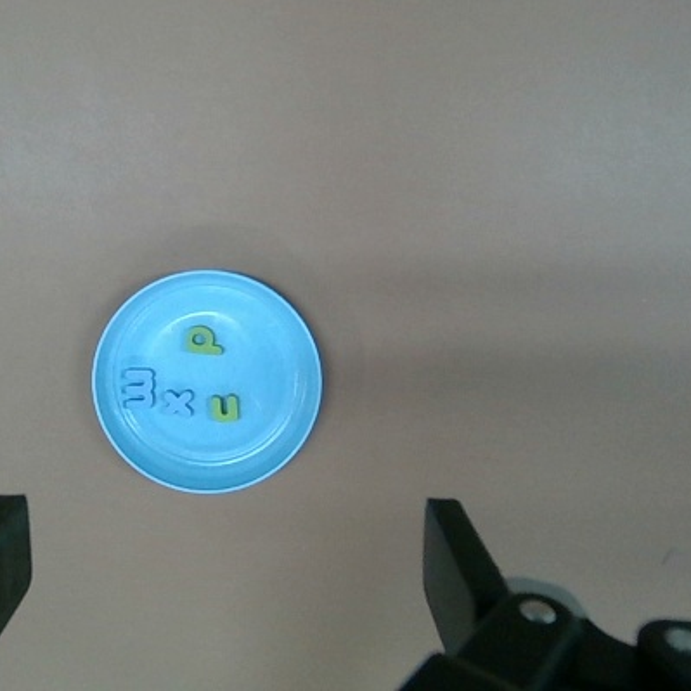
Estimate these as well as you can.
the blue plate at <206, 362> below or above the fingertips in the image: Above
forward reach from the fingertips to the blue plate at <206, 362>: 43.6cm
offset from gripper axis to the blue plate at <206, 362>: Left by 4.6cm / down by 4.8cm
